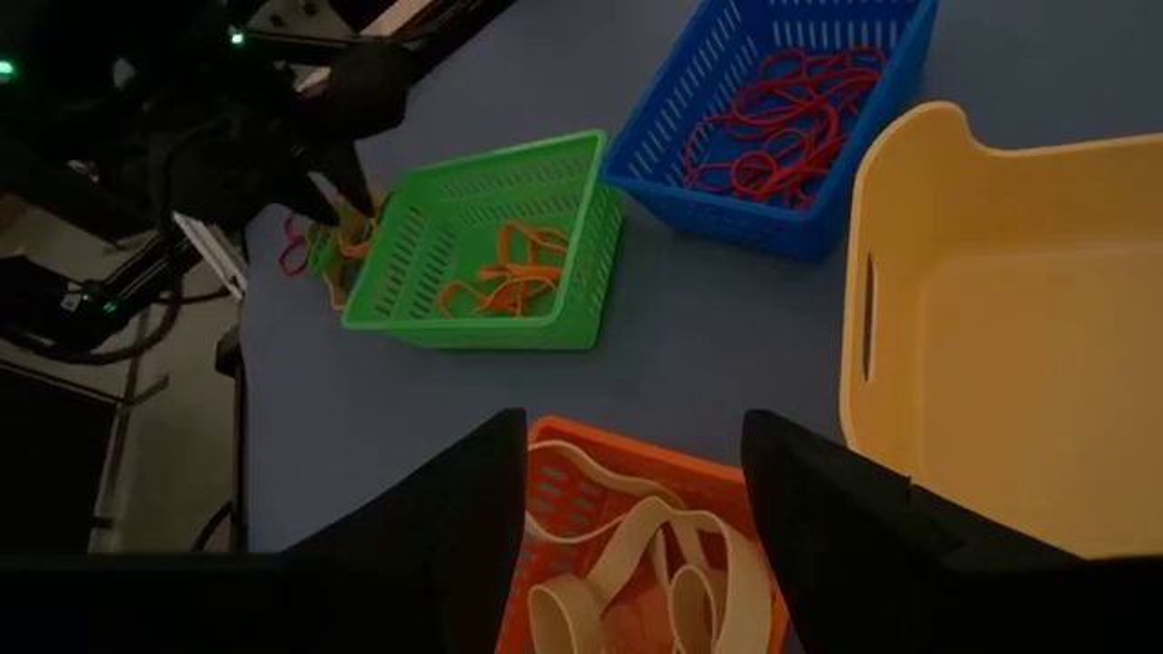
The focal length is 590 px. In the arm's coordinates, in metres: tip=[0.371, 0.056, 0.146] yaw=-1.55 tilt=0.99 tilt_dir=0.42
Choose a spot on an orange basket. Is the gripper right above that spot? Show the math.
Orange basket: pixel (571, 502)
Spot straight below the gripper: (816, 550)
Gap right in the image ≈ -0.093 m
Gap up in the image ≈ 0.023 m
Image right, in the arm's axes = (cos(yaw), sin(yaw)) = (cos(-1.55), sin(-1.55)) = (0.021, -1.000)
Image up, in the arm's axes = (-sin(yaw), cos(yaw)) = (1.000, 0.021)
Move = gap right × image right + gap up × image up = -0.093 × (0.021, -1.000) + 0.023 × (1.000, 0.021) = (0.021, 0.093) m
New position = tip + move = (0.371, 0.056) + (0.021, 0.093) = (0.392, 0.149) m
Length of the move = √(0.021² + 0.093²) = 0.095 m
Lined up (within 0.02 m)? 0.095 ≥ 0.02, so no
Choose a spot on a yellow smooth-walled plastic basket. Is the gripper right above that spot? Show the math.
Yellow smooth-walled plastic basket: pixel (1003, 366)
Spot straight below the gripper: (816, 550)
Gap right in the image ≈ 0.079 m
Gap up in the image ≈ 0.058 m
Image right, in the arm's axes = (cos(yaw), sin(yaw)) = (cos(-1.55), sin(-1.55)) = (0.021, -1.000)
Image up, in the arm's axes = (-sin(yaw), cos(yaw)) = (1.000, 0.021)
Move = gap right × image right + gap up × image up = 0.079 × (0.021, -1.000) + 0.058 × (1.000, 0.021) = (0.060, -0.078) m
New position = tip + move = (0.371, 0.056) + (0.060, -0.078) = (0.431, -0.022) m
Length of the move = √(0.060² + (-0.078)²) = 0.098 m
Lined up (within 0.02 m)? 0.098 ≥ 0.02, so no
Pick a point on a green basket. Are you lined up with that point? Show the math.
Green basket: pixel (531, 184)
Spot straight below the gripper: (816, 550)
Gap right in the image ≈ -0.116 m
Gap up in the image ≈ 0.208 m
Image right, in the arm's axes = (cos(yaw), sin(yaw)) = (cos(-1.55), sin(-1.55)) = (0.021, -1.000)
Image up, in the arm's axes = (-sin(yaw), cos(yaw)) = (1.000, 0.021)
Move = gap right × image right + gap up × image up = -0.116 × (0.021, -1.000) + 0.208 × (1.000, 0.021) = (0.206, 0.120) m
New position = tip + move = (0.371, 0.056) + (0.206, 0.120) = (0.577, 0.176) m
Length of the move = √(0.206² + 0.120²) = 0.238 m
Lined up (within 0.02 m)? 0.238 ≥ 0.02, so no
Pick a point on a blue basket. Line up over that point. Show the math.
Blue basket: pixel (740, 29)
Spot straight below the gripper: (816, 550)
Gap right in the image ≈ 0.016 m (measured in the arm's xy plane; from this camera angle, the point appears left of the landing spot)
Gap up in the image ≈ 0.272 m
Image right, in the arm's axes = (cos(yaw), sin(yaw)) = (cos(-1.55), sin(-1.55)) = (0.021, -1.000)
Image up, in the arm's axes = (-sin(yaw), cos(yaw)) = (1.000, 0.021)
Move = gap right × image right + gap up × image up = 0.016 × (0.021, -1.000) + 0.272 × (1.000, 0.021) = (0.272, -0.010) m
New position = tip + move = (0.371, 0.056) + (0.272, -0.010) = (0.643, 0.046) m
Length of the move = √(0.272² + (-0.010)²) = 0.272 m
Lined up to begin with (within 0.02 m)? 0.272 ≥ 0.02, so no
